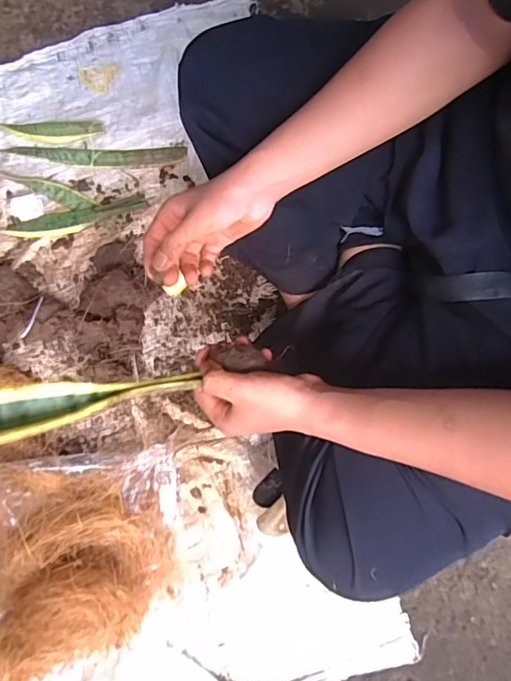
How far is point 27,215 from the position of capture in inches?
27.77

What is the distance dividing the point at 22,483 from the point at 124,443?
0.12m

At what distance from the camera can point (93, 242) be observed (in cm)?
70.4

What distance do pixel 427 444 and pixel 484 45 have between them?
1.038 feet

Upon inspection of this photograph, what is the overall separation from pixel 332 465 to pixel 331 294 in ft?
0.65

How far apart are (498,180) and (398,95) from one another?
0.370ft

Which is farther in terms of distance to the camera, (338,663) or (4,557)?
(338,663)

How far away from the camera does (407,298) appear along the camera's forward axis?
54.1 cm

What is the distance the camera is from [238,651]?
677 millimetres

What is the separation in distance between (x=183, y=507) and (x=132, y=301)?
266mm

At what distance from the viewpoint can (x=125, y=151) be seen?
70.2 centimetres

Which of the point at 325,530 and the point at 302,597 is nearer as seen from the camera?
the point at 325,530

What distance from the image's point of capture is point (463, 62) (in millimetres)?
365

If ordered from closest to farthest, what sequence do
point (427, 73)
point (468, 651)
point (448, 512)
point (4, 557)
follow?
1. point (427, 73)
2. point (448, 512)
3. point (4, 557)
4. point (468, 651)

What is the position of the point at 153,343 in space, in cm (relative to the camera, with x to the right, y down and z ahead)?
(-13.6, -0.3, 69.9)

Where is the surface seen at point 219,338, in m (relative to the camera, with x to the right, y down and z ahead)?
(-0.046, -0.010, 0.689)

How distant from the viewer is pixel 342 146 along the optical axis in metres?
0.43

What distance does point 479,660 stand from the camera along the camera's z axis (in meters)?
0.67

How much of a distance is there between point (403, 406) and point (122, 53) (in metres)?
0.65

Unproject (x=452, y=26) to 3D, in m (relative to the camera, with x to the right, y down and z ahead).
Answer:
(0.153, -0.245, 0.347)

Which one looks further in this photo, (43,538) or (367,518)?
(43,538)

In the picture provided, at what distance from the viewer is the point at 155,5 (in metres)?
0.70

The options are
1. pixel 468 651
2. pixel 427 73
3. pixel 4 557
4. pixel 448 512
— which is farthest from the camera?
pixel 468 651
